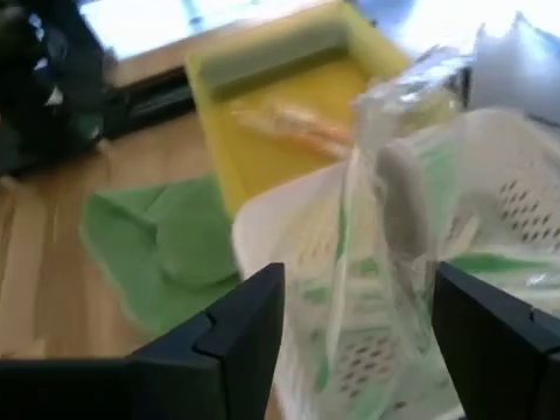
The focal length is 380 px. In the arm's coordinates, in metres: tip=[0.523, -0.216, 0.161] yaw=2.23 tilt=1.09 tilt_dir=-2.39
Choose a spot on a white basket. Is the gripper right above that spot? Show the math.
White basket: pixel (553, 202)
Going straight down, the gripper lands at: (387, 402)
Error right in the image ~ 0.111 m
Error up in the image ~ 0.096 m
Image right, in the arm's axes = (cos(yaw), sin(yaw)) = (cos(2.23), sin(2.23)) = (-0.612, 0.790)
Image up, in the arm's axes = (-sin(yaw), cos(yaw)) = (-0.790, -0.612)
Move = error right * image right + error up * image up = 0.111 * (-0.612, 0.790) + 0.096 * (-0.790, -0.612) = (-0.144, 0.029) m
New position = tip + move = (0.523, -0.216) + (-0.144, 0.029) = (0.379, -0.187) m
Length of the move = sqrt((-0.144)**2 + 0.029**2) = 0.147 m
Lined up (within 0.02 m)? 0.147 >= 0.02, so no
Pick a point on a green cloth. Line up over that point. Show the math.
Green cloth: pixel (156, 228)
Going straight down, the gripper lands at: (387, 402)
Error right in the image ~ -0.185 m
Error up in the image ~ 0.145 m
Image right, in the arm's axes = (cos(yaw), sin(yaw)) = (cos(2.23), sin(2.23)) = (-0.612, 0.790)
Image up, in the arm's axes = (-sin(yaw), cos(yaw)) = (-0.790, -0.612)
Move = error right * image right + error up * image up = -0.185 * (-0.612, 0.790) + 0.145 * (-0.790, -0.612) = (-0.001, -0.235) m
New position = tip + move = (0.523, -0.216) + (-0.001, -0.235) = (0.522, -0.451) m
Length of the move = sqrt((-0.001)**2 + (-0.235)**2) = 0.235 m
Already lined up (within 0.02 m)? 0.235 >= 0.02, so no
